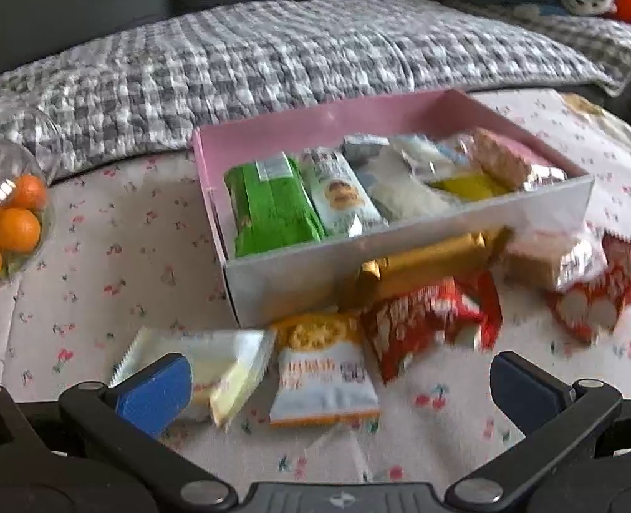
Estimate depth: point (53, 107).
Around 413 millimeters.
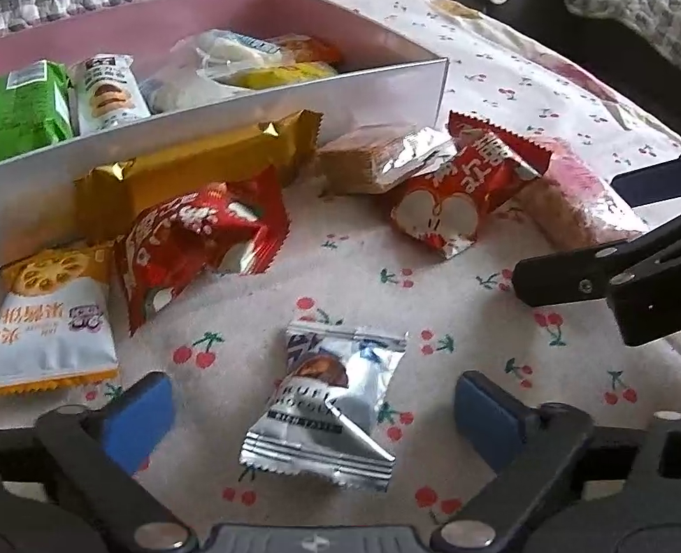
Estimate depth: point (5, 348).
Around 144 millimeters.
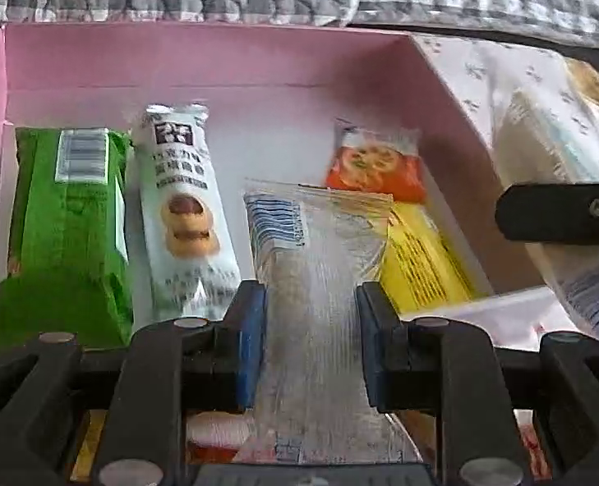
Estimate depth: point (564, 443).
Around 80 millimeters.
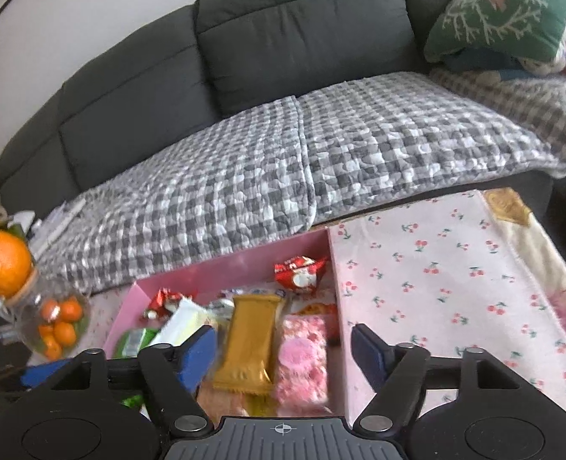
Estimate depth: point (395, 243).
Around 318 millimeters.
